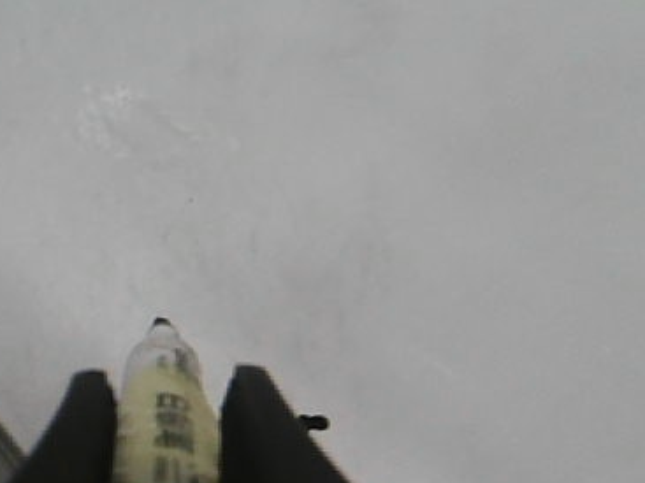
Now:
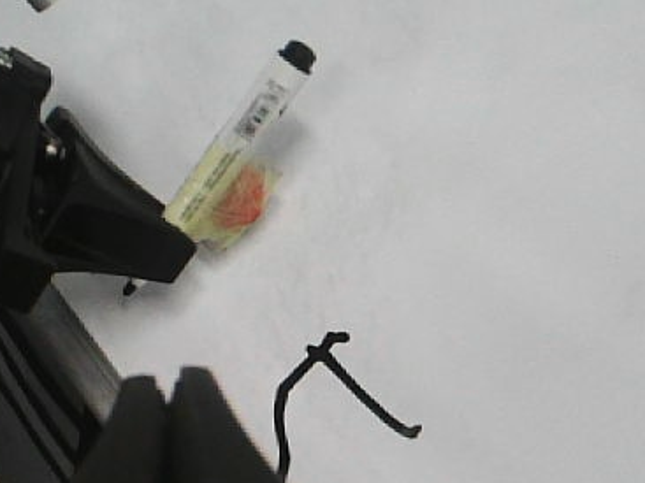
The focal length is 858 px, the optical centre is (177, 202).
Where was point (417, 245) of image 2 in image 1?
[401, 303]
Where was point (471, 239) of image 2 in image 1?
[472, 298]
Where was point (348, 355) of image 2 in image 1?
[323, 445]
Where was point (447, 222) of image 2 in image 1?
[438, 274]
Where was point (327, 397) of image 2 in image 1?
out of view
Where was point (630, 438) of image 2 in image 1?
out of view
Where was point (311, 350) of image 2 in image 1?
hidden
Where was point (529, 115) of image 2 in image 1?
[538, 135]
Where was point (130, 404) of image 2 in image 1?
on the gripper
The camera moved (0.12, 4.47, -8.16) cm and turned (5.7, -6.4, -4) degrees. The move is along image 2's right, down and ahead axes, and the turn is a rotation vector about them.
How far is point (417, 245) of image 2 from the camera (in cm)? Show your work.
Match in image 1: (401, 303)
Lens distortion: small
Corrected for the turn = (401, 303) rotated by (-5.7, 6.4, 4) degrees = (501, 416)
Shift in y = 416 - 245 = 171 px
Pixels from centre = 416 - 202 = 214 px
Depth = (focal length × move down - pixels from centre × move ahead) / shift = (858 × 4.47 - 214 × (-8.16)) / 171 = (3835.26 - (-1746.24)) / 171 = 5581.5 / 171 = 32.6 cm
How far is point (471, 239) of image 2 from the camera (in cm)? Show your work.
Match in image 1: (472, 298)
Lens distortion: small
Corrected for the turn = (472, 298) rotated by (-5.7, 6.4, 4) degrees = (579, 418)
Shift in y = 418 - 239 = 179 px
Pixels from centre = 418 - 202 = 216 px
Depth = (focal length × move down - pixels from centre × move ahead) / shift = (858 × 4.47 - 216 × (-8.16)) / 179 = (3835.26 - (-1762.56)) / 179 = 5597.82 / 179 = 31.3 cm
